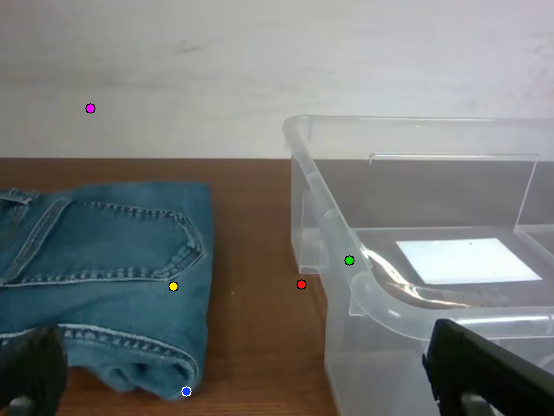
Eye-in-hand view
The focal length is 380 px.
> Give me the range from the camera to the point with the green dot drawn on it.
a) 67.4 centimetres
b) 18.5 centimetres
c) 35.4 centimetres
b) 18.5 centimetres
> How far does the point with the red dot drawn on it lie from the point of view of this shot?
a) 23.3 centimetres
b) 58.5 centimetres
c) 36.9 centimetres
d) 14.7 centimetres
c) 36.9 centimetres
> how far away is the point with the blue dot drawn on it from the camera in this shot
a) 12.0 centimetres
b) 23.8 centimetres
b) 23.8 centimetres
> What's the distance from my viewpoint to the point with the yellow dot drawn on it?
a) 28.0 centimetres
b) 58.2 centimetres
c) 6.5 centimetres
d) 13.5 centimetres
a) 28.0 centimetres
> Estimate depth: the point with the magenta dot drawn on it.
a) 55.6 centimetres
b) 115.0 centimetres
a) 55.6 centimetres
